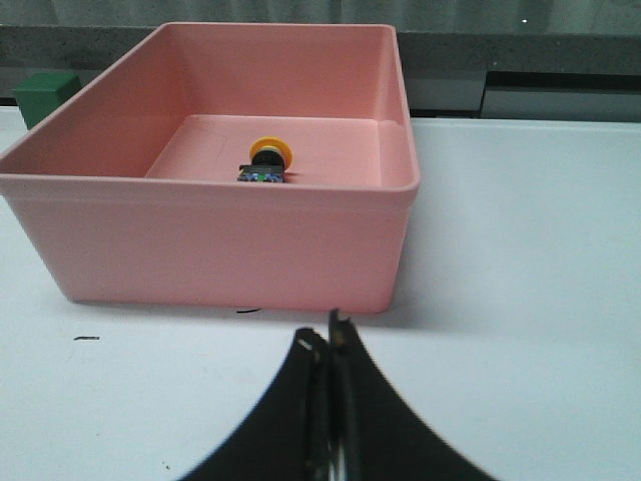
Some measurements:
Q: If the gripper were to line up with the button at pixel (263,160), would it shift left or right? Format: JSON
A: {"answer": "left"}
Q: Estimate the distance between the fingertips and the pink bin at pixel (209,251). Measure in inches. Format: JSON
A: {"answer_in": 7.4}
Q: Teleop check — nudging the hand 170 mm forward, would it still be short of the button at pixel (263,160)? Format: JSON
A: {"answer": true}
